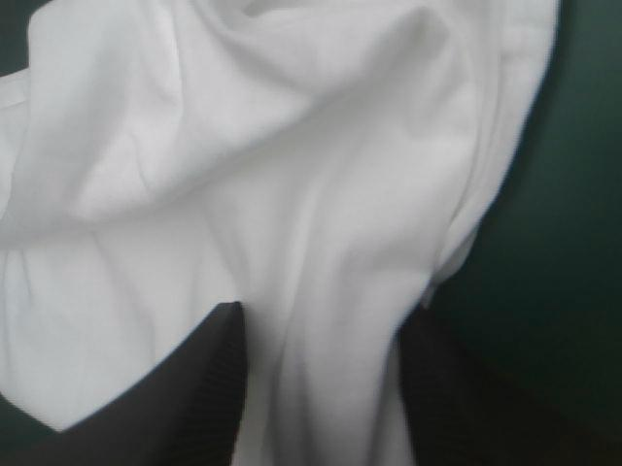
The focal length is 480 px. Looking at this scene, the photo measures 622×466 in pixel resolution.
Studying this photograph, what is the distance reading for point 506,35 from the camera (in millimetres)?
105

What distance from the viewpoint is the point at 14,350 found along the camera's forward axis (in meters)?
0.219

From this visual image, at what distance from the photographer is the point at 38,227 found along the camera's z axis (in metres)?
0.159

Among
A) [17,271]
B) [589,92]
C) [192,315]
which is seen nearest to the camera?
[589,92]

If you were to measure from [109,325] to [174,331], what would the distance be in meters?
0.037

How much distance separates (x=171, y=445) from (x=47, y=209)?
0.101 metres

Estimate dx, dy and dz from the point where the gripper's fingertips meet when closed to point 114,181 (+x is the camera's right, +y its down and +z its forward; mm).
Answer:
(-55, -40, 10)

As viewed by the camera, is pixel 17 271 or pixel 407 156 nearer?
pixel 407 156

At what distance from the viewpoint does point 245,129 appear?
110 millimetres

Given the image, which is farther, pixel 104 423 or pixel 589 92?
pixel 589 92

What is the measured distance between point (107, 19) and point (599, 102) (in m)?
0.114

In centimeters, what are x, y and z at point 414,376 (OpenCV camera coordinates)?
(2.3, 3.6, 10.5)

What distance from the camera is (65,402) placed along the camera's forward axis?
200 mm

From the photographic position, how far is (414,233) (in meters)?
0.110

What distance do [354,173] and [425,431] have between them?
59mm

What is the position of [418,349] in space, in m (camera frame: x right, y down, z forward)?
(0.023, 0.029, 0.102)

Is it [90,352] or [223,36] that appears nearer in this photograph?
[223,36]

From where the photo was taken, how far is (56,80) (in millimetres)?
124

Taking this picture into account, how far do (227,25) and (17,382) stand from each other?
0.654ft

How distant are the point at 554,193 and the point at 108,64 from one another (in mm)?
110

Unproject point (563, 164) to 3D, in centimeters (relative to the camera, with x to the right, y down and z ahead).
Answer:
(5.4, -1.0, 10.3)

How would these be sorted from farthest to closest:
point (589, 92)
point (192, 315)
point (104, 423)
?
point (192, 315) → point (589, 92) → point (104, 423)

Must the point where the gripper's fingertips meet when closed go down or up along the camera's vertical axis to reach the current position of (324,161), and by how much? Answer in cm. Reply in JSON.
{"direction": "up", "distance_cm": 4.5}

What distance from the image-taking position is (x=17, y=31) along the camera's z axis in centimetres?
23.3

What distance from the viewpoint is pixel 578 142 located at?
0.101m

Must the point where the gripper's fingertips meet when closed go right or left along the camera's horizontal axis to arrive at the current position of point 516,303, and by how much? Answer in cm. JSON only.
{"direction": "right", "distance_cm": 4.6}

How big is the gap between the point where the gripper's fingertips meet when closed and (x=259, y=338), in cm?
1.6
